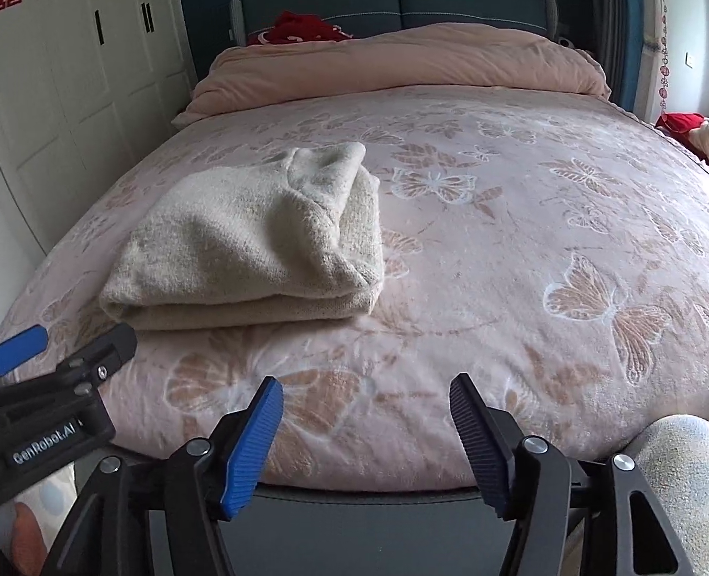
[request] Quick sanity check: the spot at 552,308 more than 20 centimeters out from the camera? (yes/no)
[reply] Yes
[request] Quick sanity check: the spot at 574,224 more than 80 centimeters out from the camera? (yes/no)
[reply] No
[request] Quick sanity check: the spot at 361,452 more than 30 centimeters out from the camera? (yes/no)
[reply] No
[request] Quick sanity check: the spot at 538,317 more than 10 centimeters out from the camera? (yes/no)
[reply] Yes
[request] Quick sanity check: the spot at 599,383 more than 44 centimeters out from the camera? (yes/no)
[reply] No
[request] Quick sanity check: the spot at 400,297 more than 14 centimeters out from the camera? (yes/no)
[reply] Yes
